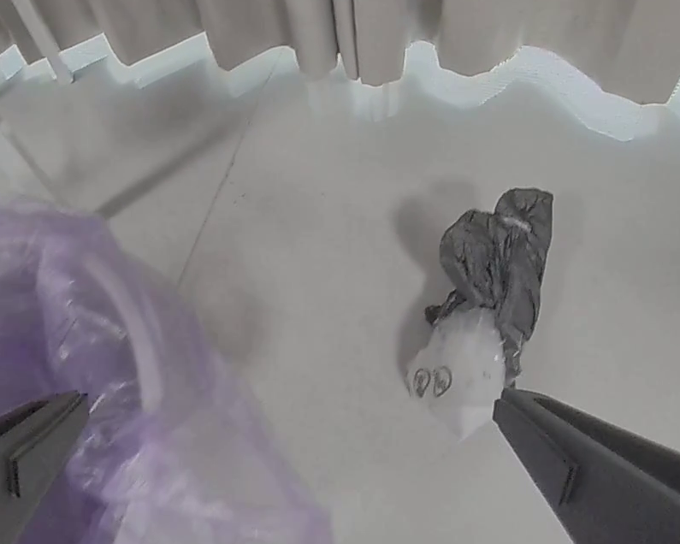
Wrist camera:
point (26, 434) to point (580, 86) straight line (cm): 72.4
deeper of point (306, 470) and point (648, 487): point (306, 470)
point (26, 434) z distance from camera (cm): 6.5
camera depth of point (324, 111) (cm): 59.1
Euclidean distance point (306, 470) to point (67, 85) (cm): 75.0
foreground pick, point (67, 85) vs point (60, 281): point (60, 281)
camera range to point (580, 86) (cm): 58.2
distance from point (60, 281) to point (324, 111) (cm): 46.8
